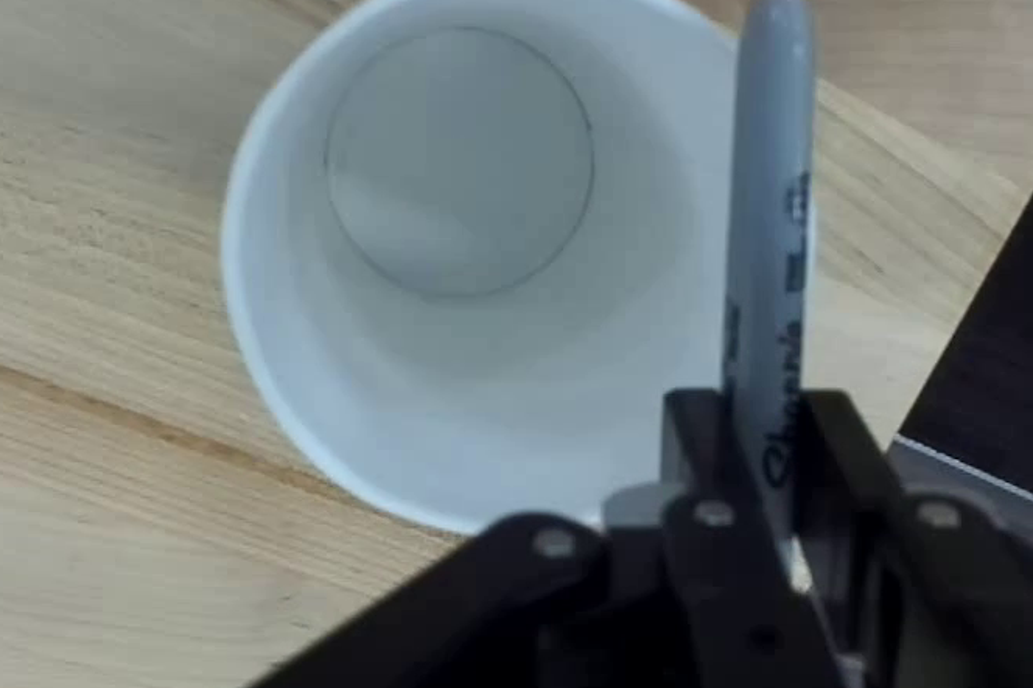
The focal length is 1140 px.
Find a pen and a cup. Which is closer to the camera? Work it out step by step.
Pen: pixel (770, 204), depth: about 15.6 cm
Cup: pixel (487, 382), depth: about 23.6 cm
Comparison: 15.6 < 23.6
Answer: pen
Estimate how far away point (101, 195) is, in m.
0.257
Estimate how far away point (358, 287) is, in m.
0.248
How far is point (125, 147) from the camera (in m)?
0.255
